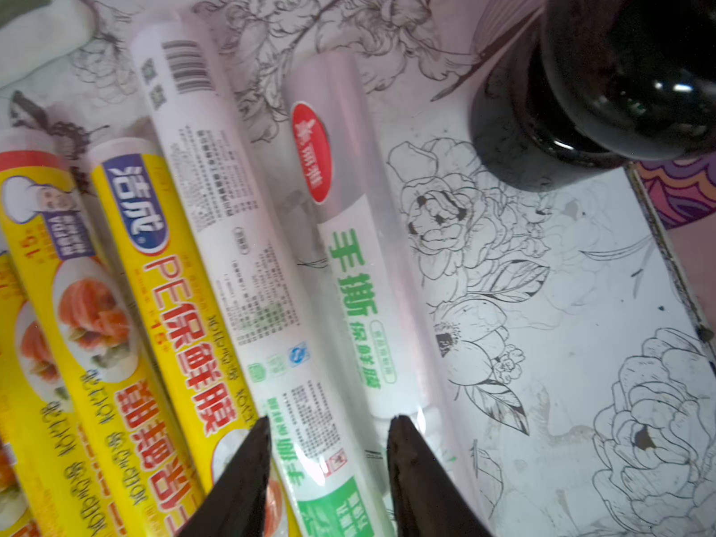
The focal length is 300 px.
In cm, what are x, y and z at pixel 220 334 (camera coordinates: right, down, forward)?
(-7.8, 3.5, 16.5)

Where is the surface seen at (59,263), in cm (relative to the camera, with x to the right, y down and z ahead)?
(-16.0, -0.2, 14.7)

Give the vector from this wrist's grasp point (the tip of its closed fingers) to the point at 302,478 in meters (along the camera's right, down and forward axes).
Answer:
(-0.021, 0.051, 0.058)

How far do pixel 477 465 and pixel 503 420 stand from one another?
32mm

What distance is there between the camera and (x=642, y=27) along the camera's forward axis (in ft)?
0.392

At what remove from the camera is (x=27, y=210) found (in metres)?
0.144

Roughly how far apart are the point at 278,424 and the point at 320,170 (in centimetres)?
12.7

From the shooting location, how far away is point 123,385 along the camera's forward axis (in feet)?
0.500

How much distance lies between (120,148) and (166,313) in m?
0.087

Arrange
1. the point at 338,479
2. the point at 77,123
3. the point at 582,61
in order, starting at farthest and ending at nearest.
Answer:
the point at 77,123 → the point at 338,479 → the point at 582,61

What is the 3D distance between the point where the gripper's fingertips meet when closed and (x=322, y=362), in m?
0.071

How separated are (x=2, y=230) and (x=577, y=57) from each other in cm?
28.7

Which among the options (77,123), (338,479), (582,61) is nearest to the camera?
(582,61)

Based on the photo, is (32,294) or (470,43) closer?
(32,294)

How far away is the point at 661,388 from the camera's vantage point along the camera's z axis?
0.227 meters

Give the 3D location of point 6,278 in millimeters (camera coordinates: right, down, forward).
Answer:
(-194, 5, 149)

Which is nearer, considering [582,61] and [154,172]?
[582,61]

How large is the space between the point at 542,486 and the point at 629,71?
227 millimetres

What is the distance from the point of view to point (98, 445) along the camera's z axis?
146mm

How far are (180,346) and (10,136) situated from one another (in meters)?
0.143

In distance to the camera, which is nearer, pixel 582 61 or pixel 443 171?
pixel 582 61

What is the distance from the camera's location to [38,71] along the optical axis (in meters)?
0.179

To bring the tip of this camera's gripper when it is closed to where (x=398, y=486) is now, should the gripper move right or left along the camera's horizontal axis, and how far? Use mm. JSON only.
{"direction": "right", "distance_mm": 18}

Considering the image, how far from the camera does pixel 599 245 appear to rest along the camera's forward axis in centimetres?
22.4

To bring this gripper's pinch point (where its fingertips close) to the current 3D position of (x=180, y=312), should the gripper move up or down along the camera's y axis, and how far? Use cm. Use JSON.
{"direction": "up", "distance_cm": 2.7}

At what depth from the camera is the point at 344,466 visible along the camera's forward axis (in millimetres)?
159

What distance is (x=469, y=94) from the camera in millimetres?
214
